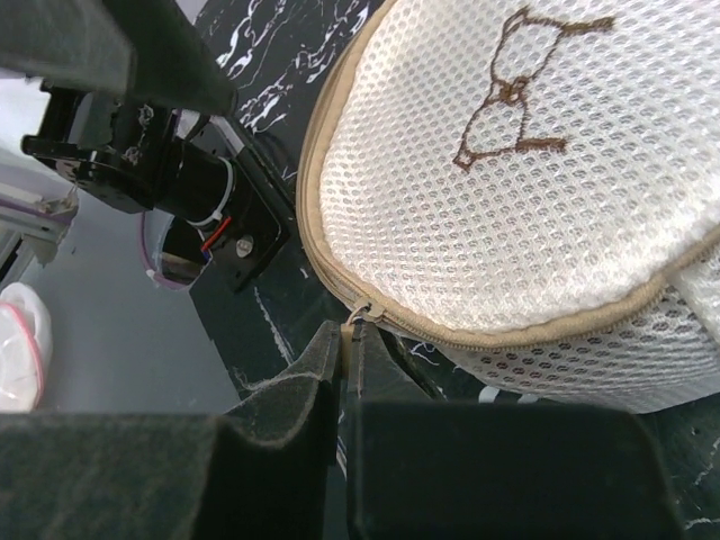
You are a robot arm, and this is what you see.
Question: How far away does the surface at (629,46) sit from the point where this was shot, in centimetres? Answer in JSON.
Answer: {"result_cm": 12.8}

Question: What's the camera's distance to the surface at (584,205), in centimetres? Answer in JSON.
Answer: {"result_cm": 12.2}

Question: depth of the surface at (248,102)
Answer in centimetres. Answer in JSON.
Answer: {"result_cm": 46.8}

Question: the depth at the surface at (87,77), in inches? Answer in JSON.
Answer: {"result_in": 5.1}

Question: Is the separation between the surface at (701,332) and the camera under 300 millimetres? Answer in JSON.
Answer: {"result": true}

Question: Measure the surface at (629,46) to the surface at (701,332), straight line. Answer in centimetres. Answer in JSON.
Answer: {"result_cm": 7.8}

